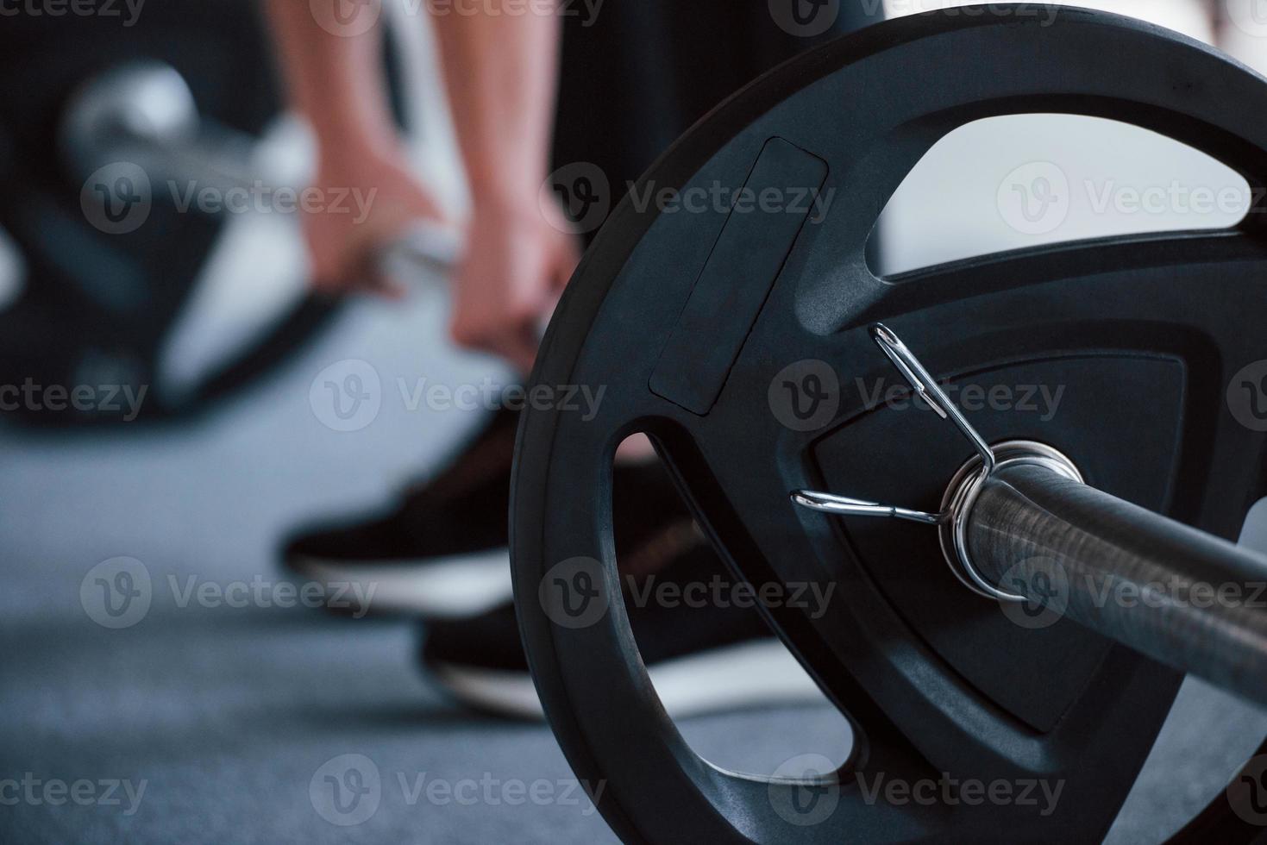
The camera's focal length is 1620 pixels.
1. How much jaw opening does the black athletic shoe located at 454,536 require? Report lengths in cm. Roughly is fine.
Edge to edge, the black athletic shoe located at 454,536 spans 11 centimetres.
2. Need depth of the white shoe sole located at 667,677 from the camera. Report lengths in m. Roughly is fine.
Seen from the camera, the white shoe sole located at 667,677 lies at a depth of 1.04 metres.
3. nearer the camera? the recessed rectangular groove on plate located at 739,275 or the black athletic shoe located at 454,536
Comparing how far the recessed rectangular groove on plate located at 739,275 and the black athletic shoe located at 454,536 are from the camera, the nearer is the recessed rectangular groove on plate.
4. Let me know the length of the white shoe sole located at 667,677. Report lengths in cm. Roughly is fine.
The object referred to as the white shoe sole located at 667,677 is roughly 24 centimetres long.
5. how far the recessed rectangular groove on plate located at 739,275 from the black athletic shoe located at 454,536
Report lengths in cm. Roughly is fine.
The actual distance between the recessed rectangular groove on plate located at 739,275 and the black athletic shoe located at 454,536 is close to 59 centimetres.
